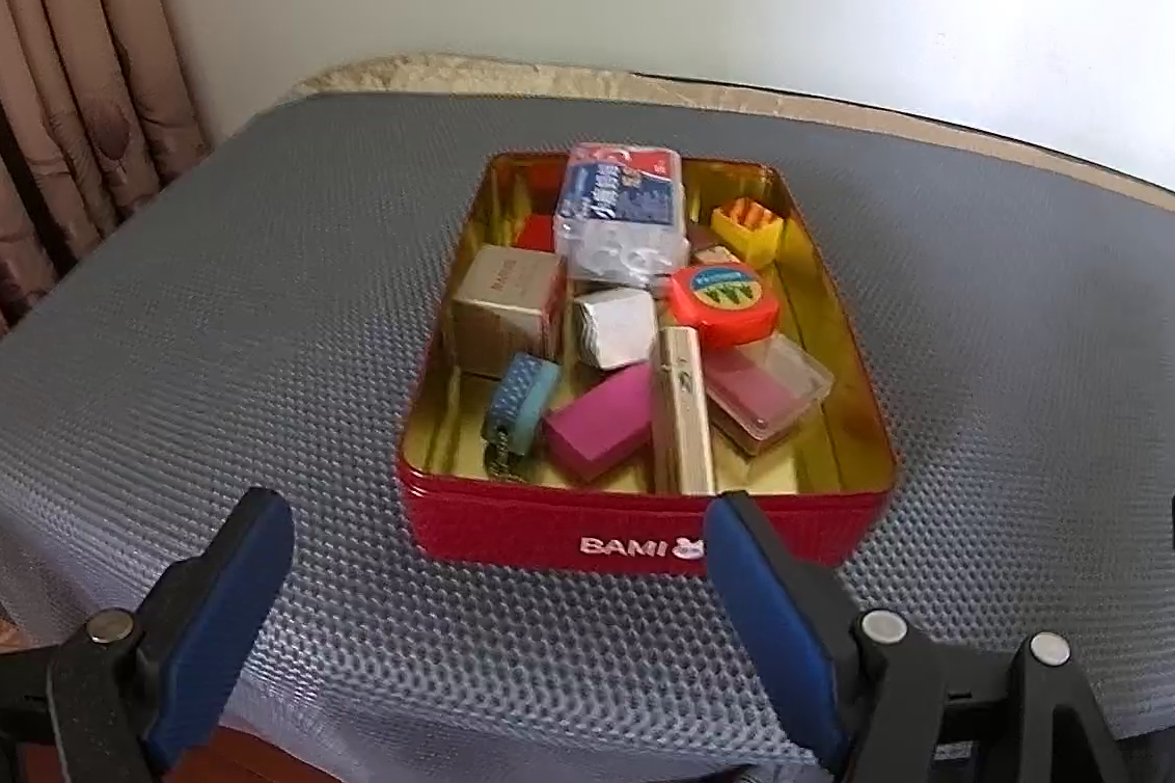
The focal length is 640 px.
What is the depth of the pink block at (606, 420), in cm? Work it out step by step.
True span ≈ 3.3 cm
Opposite edges: (588, 390), (629, 458)
Span in pixels = sqrt((629 - 588)^2 + (458 - 390)^2) = 79 px
Depth = focal length * true span / span in pixels = 640 * 3.3 / 79 = 26.7 cm
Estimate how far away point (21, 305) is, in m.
0.60
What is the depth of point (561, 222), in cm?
28.7
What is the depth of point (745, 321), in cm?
26.1
